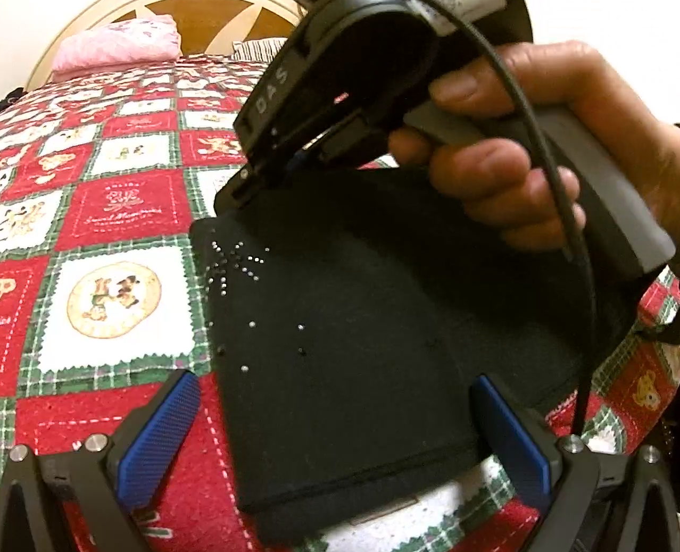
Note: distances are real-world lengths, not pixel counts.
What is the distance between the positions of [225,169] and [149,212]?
3.36 inches

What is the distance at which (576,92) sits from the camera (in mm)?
80

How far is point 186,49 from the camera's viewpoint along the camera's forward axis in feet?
4.026

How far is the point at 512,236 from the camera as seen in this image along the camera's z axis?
0.352ft

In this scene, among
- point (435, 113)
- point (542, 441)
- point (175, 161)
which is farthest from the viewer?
point (175, 161)

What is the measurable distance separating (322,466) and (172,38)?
60.46 inches

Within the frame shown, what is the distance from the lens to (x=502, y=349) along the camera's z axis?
12.0 centimetres

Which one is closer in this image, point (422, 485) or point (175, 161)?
point (422, 485)

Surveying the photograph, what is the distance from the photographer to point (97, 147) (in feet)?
0.807

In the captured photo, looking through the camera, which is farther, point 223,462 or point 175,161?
point 175,161

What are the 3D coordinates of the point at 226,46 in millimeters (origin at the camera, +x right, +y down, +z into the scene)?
(-584, -1207, 1315)

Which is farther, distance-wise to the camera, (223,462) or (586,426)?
(586,426)

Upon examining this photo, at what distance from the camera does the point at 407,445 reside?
0.090 meters

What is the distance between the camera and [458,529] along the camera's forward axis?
3.21 inches

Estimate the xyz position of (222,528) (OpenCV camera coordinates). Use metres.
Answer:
(-0.034, 0.073, 0.069)

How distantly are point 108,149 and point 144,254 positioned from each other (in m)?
0.194

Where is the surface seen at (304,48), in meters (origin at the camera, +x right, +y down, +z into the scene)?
(-0.011, -0.071, 0.083)

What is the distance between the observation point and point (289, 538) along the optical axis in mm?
69

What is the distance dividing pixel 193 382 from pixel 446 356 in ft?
0.297

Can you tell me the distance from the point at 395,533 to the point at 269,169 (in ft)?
0.513

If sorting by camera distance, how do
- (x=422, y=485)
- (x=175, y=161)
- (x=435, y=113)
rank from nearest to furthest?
(x=422, y=485) → (x=435, y=113) → (x=175, y=161)

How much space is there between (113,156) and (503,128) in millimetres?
308

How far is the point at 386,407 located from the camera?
9.7cm
